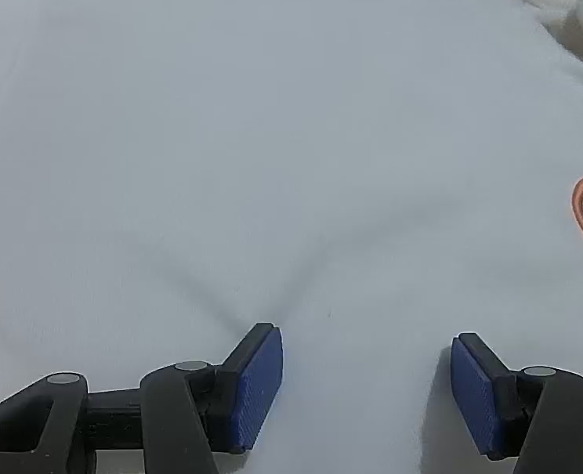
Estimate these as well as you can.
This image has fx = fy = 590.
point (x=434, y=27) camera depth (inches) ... 10
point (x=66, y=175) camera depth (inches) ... 7
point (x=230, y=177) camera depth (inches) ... 7
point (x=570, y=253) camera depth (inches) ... 7
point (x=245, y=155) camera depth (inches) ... 7
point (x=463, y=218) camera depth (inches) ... 7
